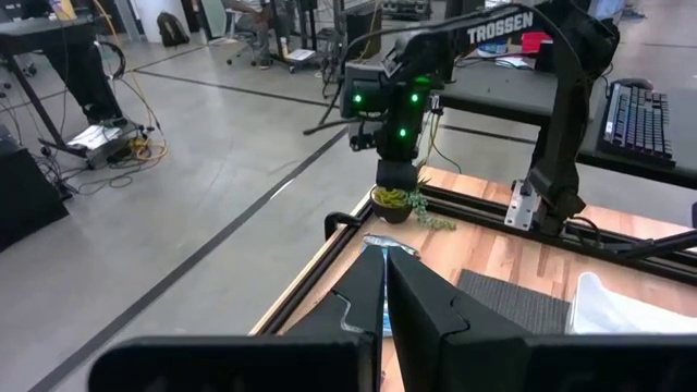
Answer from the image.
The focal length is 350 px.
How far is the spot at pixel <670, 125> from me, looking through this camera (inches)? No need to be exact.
Approximately 36 inches.
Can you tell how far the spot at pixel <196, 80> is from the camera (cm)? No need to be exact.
Estimated at 426 centimeters.
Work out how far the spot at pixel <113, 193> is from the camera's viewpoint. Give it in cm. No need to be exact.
Close to 246 centimeters.
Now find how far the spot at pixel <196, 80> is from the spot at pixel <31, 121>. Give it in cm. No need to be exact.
Around 166 centimeters.
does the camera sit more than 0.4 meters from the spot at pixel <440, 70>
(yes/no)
yes
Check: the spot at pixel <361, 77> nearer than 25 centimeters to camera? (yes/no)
no
